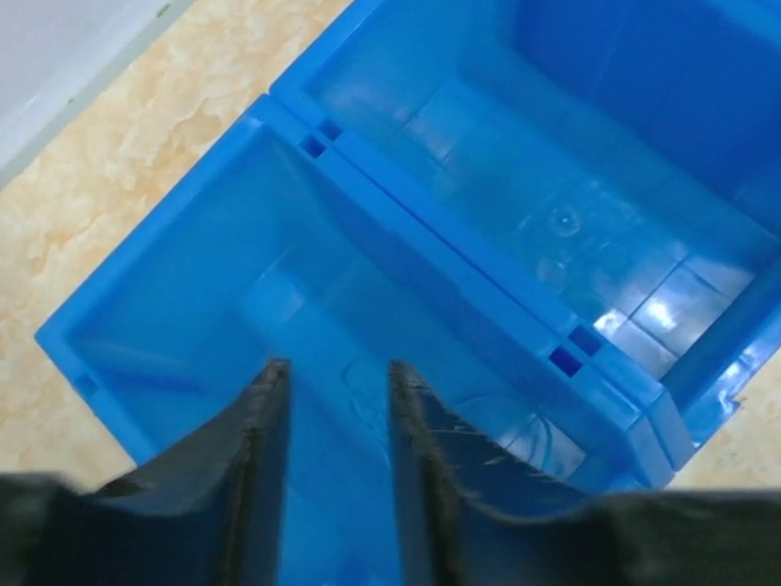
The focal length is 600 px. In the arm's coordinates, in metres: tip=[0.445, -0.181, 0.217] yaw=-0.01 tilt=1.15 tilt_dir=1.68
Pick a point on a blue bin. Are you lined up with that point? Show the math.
Blue bin: pixel (628, 127)
Going straight down, the gripper lands at: (429, 421)
Offset right in the image ≈ 0.119 m
Offset up in the image ≈ 0.160 m
Image right, in the arm's axes = (cos(yaw), sin(yaw)) = (cos(-0.01), sin(-0.01)) = (1.000, -0.010)
Image up, in the arm's axes = (-sin(yaw), cos(yaw)) = (0.010, 1.000)
Move = offset right × image right + offset up × image up = 0.119 × (1.000, -0.010) + 0.160 × (0.010, 1.000) = (0.121, 0.159) m
Goal = tip + move = (0.445, -0.181) + (0.121, 0.159) = (0.566, -0.022) m
Length of the move = √(0.121² + 0.159²) = 0.200 m
Lined up (within 0.02 m)? 0.200 ≥ 0.02, so no
